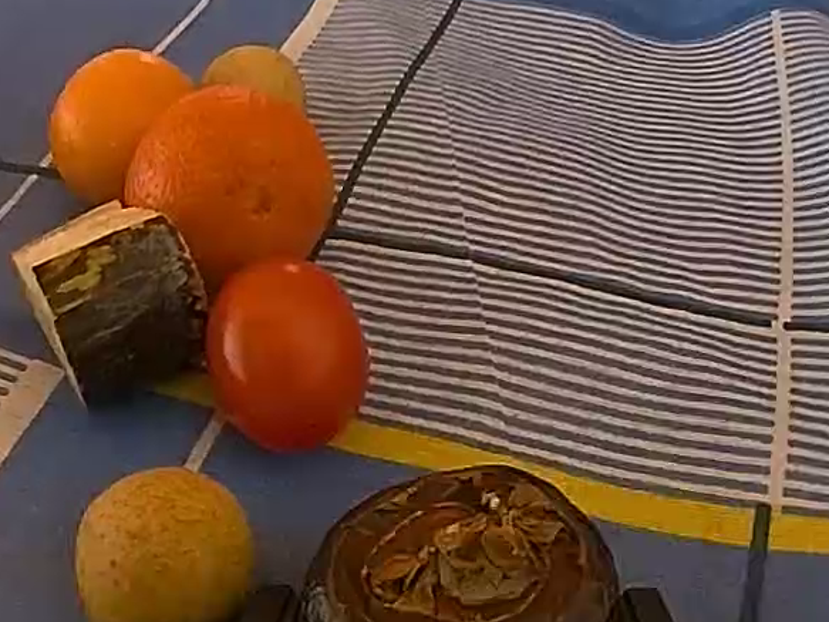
[request] Which direction word would guide someone correctly about where the red tomato at <289, 363> is relative to the small yellow fruit at <162, 555>, right or left?
[reply] right
[request] If the picture were flipped upside down, would the small yellow fruit at <162, 555> be below the red tomato at <289, 363>?
[reply] no
[request] In this frame rotated by 180 degrees, is the small yellow fruit at <162, 555> to the right or left of the red tomato at <289, 363>?
[reply] right
